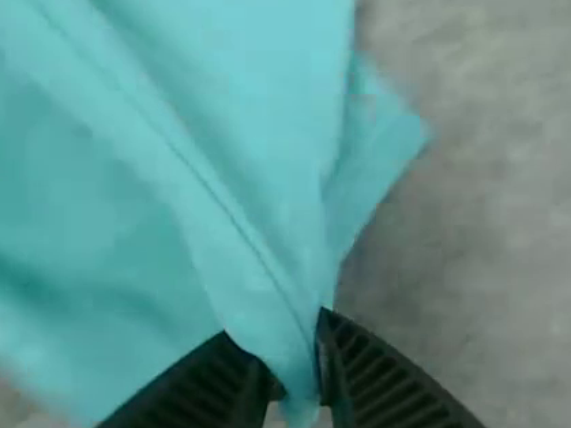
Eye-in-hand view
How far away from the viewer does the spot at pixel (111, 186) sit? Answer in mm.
180 mm
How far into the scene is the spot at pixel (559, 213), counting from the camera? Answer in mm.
266 mm
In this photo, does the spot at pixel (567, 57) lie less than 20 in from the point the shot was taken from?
Yes
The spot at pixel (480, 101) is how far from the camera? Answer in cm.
24.4 cm
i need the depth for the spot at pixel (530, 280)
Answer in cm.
26.2 cm
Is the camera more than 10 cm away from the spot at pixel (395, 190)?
Yes
